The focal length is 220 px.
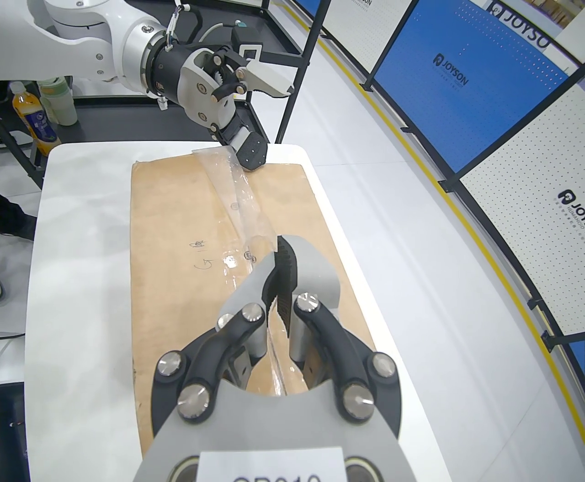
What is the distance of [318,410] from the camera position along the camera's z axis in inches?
2.19

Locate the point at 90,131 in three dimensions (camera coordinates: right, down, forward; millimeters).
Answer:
(-621, -343, 686)

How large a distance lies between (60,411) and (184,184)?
0.330 metres

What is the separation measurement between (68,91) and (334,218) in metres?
0.854

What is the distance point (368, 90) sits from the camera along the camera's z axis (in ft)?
7.519

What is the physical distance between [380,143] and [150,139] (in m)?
1.827

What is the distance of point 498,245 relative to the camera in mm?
1703

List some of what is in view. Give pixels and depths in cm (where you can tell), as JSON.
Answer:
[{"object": "cardboard", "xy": [183, 283], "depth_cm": 21.7}, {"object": "orange drink bottle", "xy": [33, 120]}, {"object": "tape", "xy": [231, 187], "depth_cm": 28.1}]

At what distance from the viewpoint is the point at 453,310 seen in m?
1.295

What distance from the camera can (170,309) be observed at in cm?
20.5

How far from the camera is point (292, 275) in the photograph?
94 mm

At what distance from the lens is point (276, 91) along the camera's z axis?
0.681 feet

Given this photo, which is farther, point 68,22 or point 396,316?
point 396,316

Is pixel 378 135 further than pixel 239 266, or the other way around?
pixel 378 135

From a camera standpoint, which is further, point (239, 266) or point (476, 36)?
point (476, 36)

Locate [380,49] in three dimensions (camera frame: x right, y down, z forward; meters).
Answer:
(0.961, -1.859, 2.062)

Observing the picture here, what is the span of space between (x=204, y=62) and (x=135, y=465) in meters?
0.478

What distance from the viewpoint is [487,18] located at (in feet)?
4.276
